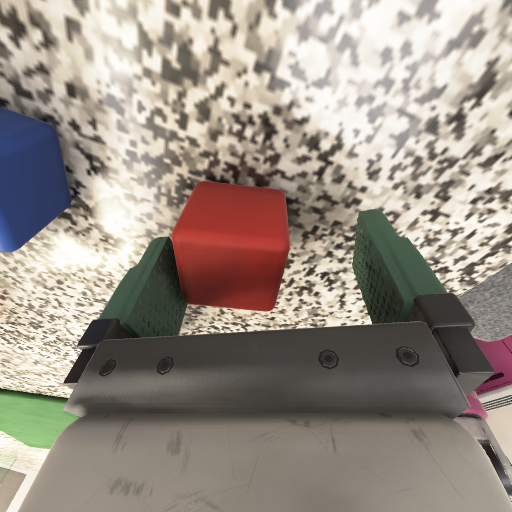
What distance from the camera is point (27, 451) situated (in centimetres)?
91.9

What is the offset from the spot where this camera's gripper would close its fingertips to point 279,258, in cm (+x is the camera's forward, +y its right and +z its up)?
(-3.2, 0.5, -0.3)

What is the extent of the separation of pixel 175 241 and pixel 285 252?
45 millimetres

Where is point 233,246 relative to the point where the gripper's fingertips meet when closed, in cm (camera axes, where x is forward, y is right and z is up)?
(-3.5, -1.4, 0.1)

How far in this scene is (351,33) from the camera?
8.9 centimetres

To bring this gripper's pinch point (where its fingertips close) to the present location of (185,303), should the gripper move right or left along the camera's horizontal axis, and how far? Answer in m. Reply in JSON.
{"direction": "left", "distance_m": 0.044}

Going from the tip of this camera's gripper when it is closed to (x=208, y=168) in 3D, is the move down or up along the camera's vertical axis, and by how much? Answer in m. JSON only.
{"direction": "up", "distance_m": 0.044}

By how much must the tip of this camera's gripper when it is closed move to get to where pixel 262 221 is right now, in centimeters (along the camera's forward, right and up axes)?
(-2.7, -0.2, 1.3)

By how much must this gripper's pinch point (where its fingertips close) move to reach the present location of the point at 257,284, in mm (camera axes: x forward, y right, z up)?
(-20, -4, -16)

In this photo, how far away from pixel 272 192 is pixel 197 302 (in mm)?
69

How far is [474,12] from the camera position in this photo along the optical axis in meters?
0.084

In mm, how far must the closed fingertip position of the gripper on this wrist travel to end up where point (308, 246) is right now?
42

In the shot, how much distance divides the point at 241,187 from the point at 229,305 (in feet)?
0.203

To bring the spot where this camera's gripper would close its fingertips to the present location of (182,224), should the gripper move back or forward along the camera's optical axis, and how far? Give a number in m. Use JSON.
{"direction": "back", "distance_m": 0.033}

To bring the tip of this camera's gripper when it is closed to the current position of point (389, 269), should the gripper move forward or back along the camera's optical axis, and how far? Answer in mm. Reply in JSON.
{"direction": "back", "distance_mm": 48}

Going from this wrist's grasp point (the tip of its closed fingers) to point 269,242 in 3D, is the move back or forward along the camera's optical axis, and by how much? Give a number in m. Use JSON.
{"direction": "back", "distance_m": 0.035}

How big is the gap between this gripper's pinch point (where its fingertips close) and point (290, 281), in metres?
0.061

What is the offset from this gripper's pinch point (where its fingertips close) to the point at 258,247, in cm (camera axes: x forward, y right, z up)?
(-3.5, -0.3, 0.1)

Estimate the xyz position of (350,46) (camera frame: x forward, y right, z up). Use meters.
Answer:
(0.091, 0.036, 0.080)

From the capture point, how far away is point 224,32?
9.0cm
